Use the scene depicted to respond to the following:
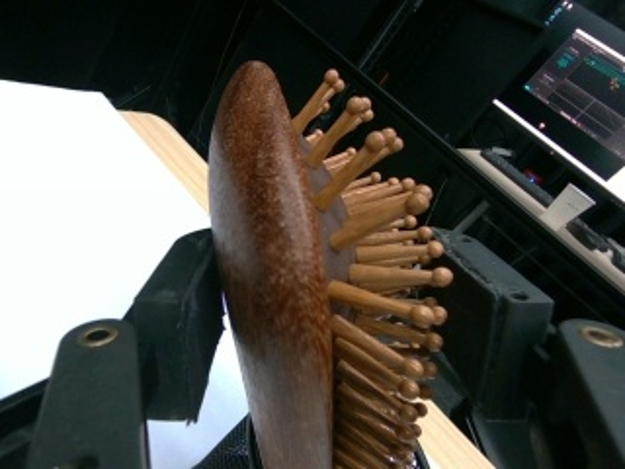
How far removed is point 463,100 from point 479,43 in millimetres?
206

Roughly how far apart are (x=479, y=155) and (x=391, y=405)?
1.374m

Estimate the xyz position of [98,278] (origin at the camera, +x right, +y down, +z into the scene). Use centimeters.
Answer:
(-14.6, 3.0, 28.0)

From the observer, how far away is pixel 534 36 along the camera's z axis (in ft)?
4.445

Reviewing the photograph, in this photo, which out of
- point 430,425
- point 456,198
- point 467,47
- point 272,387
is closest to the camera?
point 272,387

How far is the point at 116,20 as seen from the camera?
1.302 metres

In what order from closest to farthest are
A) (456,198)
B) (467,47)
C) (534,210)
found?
1. (534,210)
2. (467,47)
3. (456,198)

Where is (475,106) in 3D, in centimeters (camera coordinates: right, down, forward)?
(55.0, -43.3, 147.0)

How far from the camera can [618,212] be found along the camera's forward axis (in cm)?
163.3

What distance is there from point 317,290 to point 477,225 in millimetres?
1833

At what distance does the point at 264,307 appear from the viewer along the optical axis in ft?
0.214

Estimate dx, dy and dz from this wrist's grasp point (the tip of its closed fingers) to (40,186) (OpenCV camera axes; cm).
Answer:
(-20.8, -4.3, 19.5)

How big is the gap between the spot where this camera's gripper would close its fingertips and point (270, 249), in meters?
0.049

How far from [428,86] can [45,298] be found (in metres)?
1.666

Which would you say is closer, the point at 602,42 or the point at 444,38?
the point at 602,42

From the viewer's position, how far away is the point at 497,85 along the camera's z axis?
1.421 metres

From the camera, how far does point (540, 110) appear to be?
139.3 centimetres

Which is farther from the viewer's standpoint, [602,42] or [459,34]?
[459,34]

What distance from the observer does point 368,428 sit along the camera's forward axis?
75 millimetres

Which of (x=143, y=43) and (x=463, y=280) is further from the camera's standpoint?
(x=143, y=43)

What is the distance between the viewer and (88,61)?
4.400 feet

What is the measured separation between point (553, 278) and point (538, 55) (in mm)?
773

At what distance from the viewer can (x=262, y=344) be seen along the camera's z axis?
67 millimetres

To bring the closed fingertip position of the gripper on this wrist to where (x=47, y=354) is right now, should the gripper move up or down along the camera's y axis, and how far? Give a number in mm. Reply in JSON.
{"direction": "down", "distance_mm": 60}

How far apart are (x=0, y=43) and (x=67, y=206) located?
1.109 meters

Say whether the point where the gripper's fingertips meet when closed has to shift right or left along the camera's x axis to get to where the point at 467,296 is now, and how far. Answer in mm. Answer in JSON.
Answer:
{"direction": "right", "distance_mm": 28}

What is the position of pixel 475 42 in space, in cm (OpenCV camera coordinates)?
(57.3, -67.9, 152.8)
